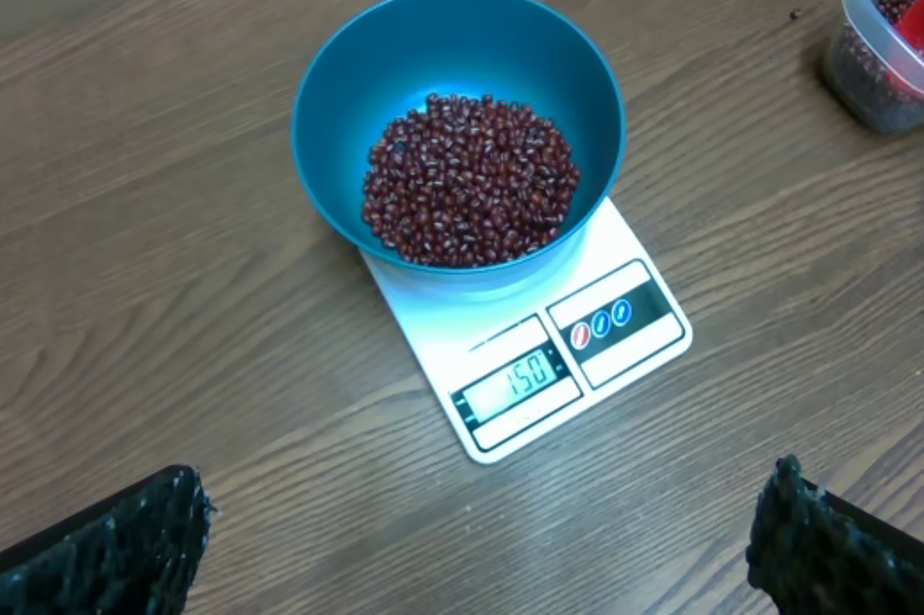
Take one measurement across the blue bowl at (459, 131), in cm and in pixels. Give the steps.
True span ≈ 16.8 cm
Edge pixels: (293, 131), (625, 131)
Span in the image = 625 - 293 = 332 px
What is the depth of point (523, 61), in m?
0.34
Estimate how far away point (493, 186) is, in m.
0.33
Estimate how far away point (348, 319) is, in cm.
36.4
